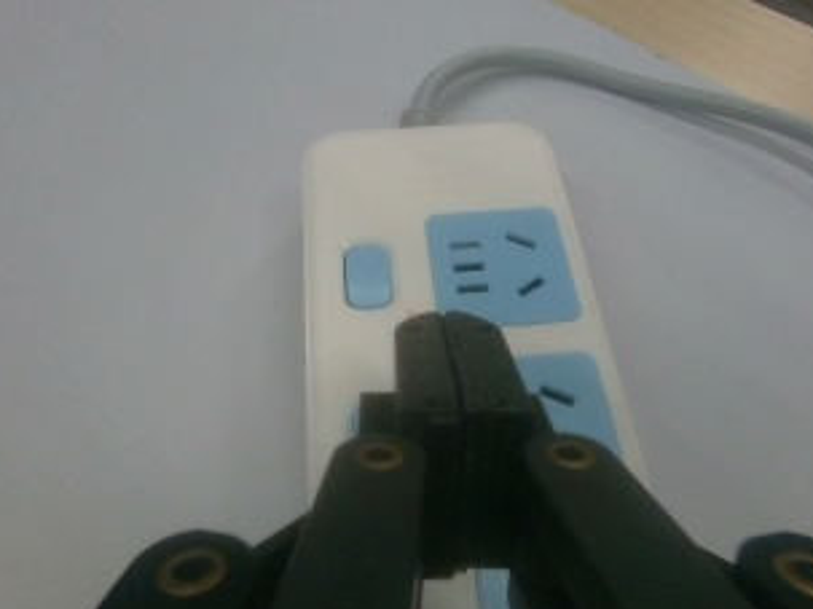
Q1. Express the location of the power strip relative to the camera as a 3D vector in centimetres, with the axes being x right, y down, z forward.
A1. (1.3, -2.2, 15.0)

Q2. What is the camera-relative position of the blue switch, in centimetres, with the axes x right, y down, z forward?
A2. (-0.6, -1.6, 14.7)

